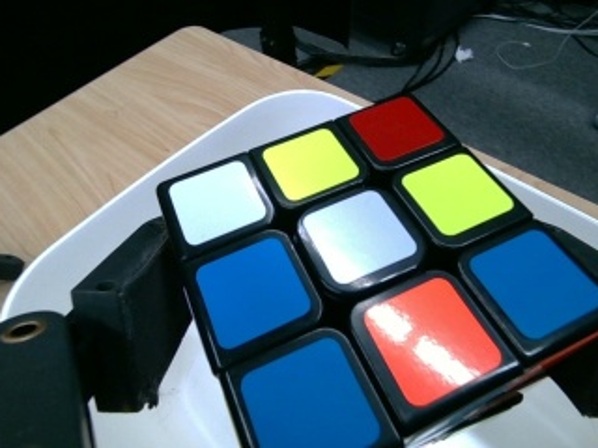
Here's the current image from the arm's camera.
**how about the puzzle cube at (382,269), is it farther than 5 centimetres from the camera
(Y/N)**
Y.

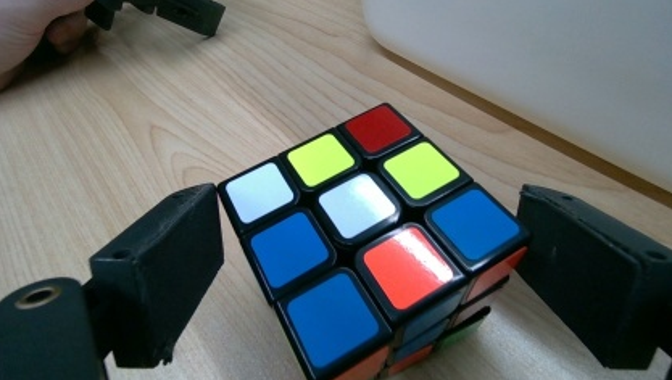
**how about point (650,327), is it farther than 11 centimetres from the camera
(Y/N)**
N.

